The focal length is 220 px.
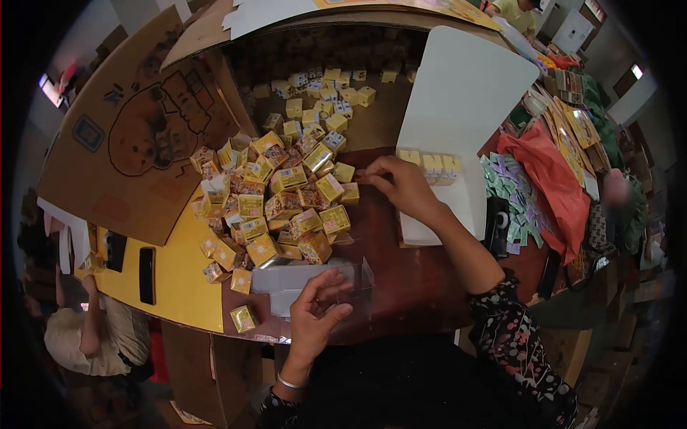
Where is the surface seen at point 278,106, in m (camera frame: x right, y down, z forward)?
(-0.205, -0.327, 0.563)

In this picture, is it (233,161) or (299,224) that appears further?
(233,161)

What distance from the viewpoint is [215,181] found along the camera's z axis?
16.64 inches

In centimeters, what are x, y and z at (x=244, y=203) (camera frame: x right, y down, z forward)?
(-17.5, -2.4, 34.3)

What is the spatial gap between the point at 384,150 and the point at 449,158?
18.5cm

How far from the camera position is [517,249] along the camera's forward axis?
46.7 cm

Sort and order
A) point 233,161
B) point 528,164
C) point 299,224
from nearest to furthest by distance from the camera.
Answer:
point 299,224, point 233,161, point 528,164

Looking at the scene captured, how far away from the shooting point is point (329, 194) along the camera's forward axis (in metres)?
0.390

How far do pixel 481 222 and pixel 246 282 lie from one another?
53.2 centimetres

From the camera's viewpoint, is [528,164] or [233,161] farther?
[528,164]

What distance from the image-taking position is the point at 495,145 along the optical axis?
55.0 centimetres

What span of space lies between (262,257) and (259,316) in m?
0.154

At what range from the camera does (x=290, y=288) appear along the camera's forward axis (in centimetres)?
37.8

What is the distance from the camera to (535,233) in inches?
18.41

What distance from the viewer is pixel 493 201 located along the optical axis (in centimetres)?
42.9

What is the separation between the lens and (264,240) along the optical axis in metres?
0.373

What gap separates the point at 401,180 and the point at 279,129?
0.342 m

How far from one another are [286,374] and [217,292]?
259 mm

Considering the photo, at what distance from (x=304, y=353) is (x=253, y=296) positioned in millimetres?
212

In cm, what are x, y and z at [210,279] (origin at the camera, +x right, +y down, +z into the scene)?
(-29.0, 13.0, 38.4)

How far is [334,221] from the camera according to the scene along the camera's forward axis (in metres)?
0.408

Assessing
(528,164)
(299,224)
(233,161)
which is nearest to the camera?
(299,224)
